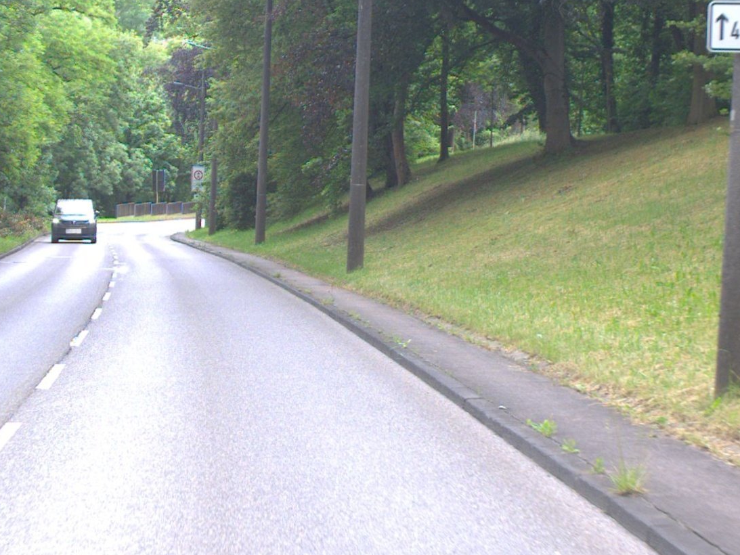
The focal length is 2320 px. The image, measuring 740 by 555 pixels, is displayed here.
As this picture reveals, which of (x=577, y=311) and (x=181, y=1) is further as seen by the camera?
(x=181, y=1)

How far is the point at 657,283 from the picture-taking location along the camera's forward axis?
26.9 m

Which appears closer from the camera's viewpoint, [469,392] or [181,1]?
[469,392]

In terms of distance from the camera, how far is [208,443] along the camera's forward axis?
15.1 meters

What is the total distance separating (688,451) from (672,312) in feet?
27.4

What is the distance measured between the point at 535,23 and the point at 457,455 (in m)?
49.0

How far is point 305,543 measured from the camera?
10.5 m

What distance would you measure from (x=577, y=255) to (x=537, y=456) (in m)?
21.2

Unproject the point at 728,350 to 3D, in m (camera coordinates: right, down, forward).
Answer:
(2.81, 0.57, 18.42)

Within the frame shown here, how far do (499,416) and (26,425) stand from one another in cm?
331

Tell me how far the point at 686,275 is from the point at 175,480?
14.6 meters

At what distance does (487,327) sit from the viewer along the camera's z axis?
2706 cm

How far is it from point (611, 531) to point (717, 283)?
555 inches

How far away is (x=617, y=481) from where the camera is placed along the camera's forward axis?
12208mm

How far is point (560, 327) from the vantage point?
23681mm

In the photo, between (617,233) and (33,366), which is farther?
(617,233)

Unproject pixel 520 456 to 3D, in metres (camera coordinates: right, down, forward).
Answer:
(0.93, 1.09, 14.30)

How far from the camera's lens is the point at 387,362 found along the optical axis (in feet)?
75.3

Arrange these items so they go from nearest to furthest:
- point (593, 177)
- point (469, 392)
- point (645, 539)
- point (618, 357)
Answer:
point (645, 539) < point (469, 392) < point (618, 357) < point (593, 177)

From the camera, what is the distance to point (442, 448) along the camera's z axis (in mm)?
14730

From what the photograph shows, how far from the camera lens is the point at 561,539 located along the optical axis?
10.7 meters

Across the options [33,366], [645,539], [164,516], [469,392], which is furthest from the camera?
[33,366]

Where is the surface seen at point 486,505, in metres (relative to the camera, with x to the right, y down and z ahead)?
(0.60, 1.16, 11.97)
